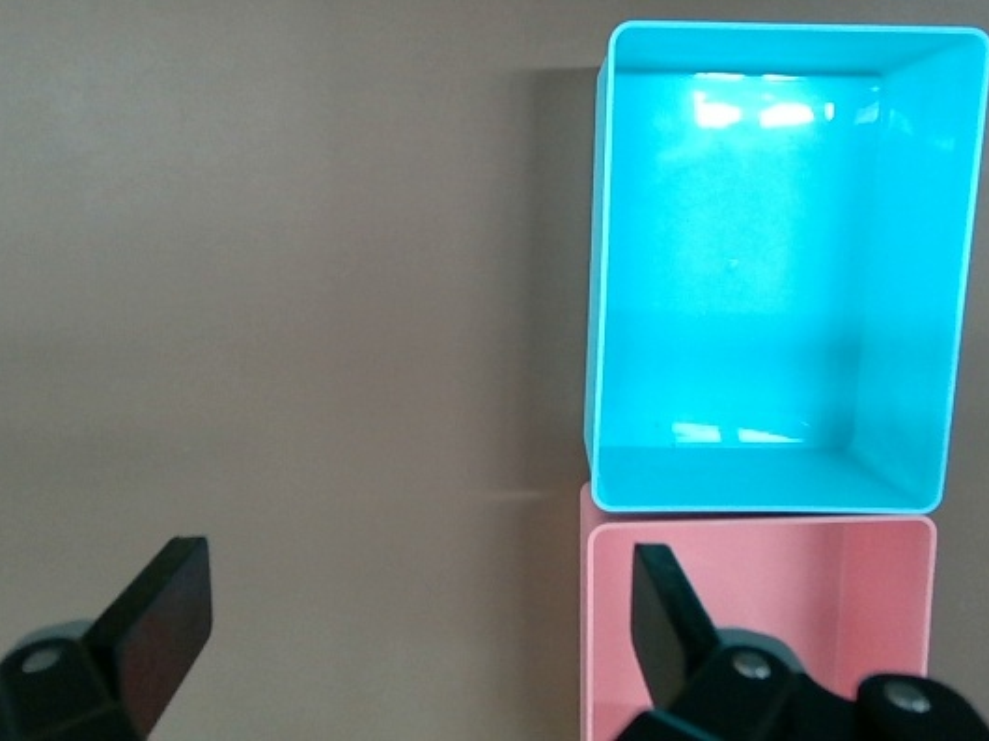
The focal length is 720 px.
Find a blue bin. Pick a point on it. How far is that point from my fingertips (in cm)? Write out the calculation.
Where the fingertips would meet: pixel (427, 559), depth ≈ 16.4 cm
Blue bin: pixel (788, 170), depth ≈ 55.4 cm
Ahead = object depth − fingertip depth = 55.4 − 16.4 = 39.0 cm
Right of the fingertips ≈ 25.2 cm
Down from the fingertips ≈ -15.6 cm
Total distance = √(ahead² + right² + down²) = √(39.0² + 25.2² + (-15.6)²) = 49.0 cm
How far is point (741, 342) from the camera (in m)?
0.57
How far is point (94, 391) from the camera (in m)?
0.58
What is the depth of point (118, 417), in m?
0.58
